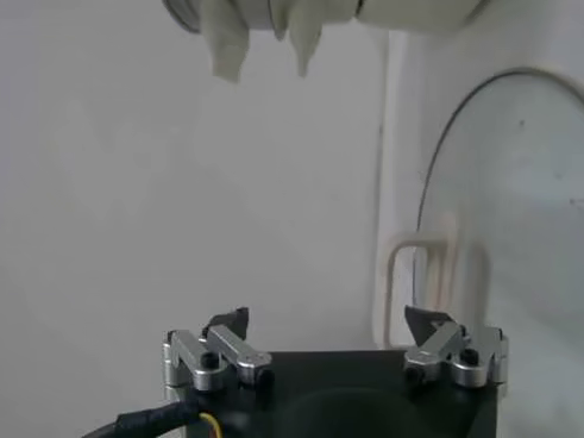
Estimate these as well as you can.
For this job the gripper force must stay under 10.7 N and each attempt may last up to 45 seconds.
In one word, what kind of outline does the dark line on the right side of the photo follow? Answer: Curved
Tell me the distance between the camera and the surface at (68,312). Answer in mm. A rough figure will do. Return JSON. Answer: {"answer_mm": 699}
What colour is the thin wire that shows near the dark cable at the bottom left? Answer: Yellow
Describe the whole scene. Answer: A gripper with a black body and silver metal linkages on both sides reaches in from the bottom edge. Beyond it is a plain pale grey surface, with a whitish loop-like piece and part of a large curved outline on the right. Some blurry off-white shapes hang in from the top.
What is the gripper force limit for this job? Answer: The gripper force must stay under 10.7 N.
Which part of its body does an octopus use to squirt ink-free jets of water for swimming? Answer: An octopus uses its siphon, also called a funnel, to jet water.
